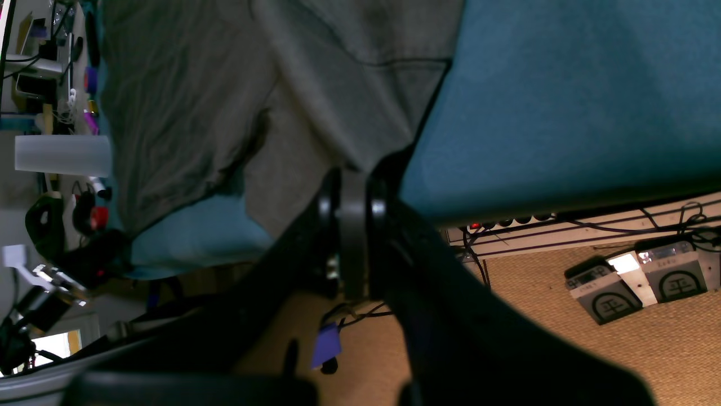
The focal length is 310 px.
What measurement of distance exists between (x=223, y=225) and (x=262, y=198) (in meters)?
0.084

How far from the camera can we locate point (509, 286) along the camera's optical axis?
81.3 centimetres

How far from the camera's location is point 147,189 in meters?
0.389

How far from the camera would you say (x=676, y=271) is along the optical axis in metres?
0.596

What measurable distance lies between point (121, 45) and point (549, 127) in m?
0.568

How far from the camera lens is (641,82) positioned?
97 millimetres

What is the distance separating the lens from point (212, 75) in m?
0.267

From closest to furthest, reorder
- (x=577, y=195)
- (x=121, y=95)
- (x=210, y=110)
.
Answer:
1. (x=577, y=195)
2. (x=210, y=110)
3. (x=121, y=95)

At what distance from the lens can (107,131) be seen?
547mm

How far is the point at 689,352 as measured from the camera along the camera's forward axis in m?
0.606

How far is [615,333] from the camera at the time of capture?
0.678 meters

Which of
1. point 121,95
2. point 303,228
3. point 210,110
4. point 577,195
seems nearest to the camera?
point 303,228

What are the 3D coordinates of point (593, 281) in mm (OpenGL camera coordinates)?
(514, -172, -677)

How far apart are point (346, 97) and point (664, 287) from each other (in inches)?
31.63

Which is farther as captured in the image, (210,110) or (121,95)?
(121,95)

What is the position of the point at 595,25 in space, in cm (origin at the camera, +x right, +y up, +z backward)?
(8.0, 6.1, -10.4)

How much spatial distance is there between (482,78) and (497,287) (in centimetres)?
82.0

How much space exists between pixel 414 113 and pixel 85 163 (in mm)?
686

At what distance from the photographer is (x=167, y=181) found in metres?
0.341

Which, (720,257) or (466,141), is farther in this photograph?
(720,257)

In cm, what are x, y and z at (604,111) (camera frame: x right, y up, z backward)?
(8.2, 3.1, -10.4)

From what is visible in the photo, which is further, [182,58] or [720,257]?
[720,257]

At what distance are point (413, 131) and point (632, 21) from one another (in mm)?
81
